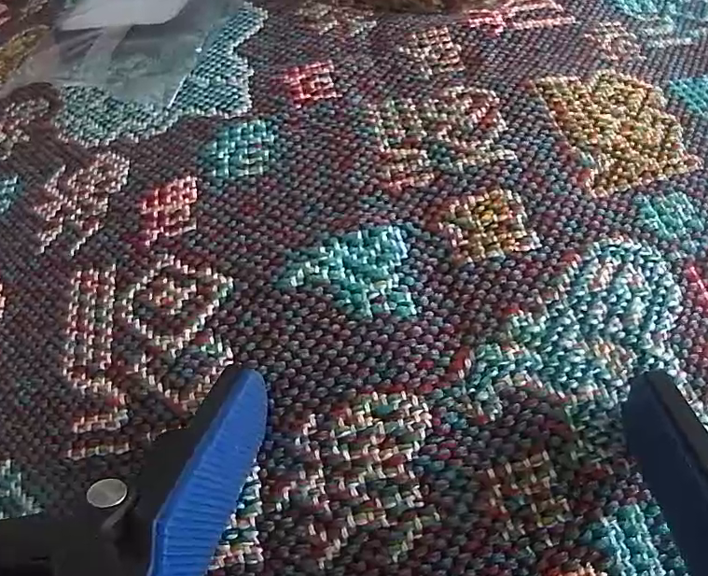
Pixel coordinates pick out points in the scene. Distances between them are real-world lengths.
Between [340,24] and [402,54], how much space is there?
0.112 feet

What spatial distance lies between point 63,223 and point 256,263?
0.235ft

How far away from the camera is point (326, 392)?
12.8 cm

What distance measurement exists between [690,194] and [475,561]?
0.117 meters

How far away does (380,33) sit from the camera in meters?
0.202

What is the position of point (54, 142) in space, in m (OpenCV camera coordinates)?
(-0.114, -0.050, 0.190)

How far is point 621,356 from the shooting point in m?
0.122

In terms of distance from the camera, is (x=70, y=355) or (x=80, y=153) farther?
(x=80, y=153)

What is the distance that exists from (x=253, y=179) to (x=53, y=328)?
0.073 m

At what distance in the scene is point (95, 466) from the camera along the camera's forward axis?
4.87 inches

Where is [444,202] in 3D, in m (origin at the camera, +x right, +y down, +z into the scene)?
(0.024, -0.023, 0.153)

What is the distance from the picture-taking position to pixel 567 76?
176mm

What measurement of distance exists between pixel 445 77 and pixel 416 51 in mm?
17

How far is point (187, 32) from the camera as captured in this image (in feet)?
0.633

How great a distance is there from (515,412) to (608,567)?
40 mm

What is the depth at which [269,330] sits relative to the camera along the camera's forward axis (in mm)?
138

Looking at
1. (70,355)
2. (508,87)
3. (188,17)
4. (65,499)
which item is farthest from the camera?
(188,17)

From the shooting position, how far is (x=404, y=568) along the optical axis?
105mm

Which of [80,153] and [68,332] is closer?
[68,332]

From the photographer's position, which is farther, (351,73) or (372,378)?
(351,73)

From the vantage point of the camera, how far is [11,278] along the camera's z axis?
0.158 metres

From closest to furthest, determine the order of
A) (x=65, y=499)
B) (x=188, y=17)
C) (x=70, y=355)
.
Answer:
(x=65, y=499)
(x=70, y=355)
(x=188, y=17)

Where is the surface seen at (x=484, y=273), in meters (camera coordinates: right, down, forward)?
(0.032, -0.003, 0.140)
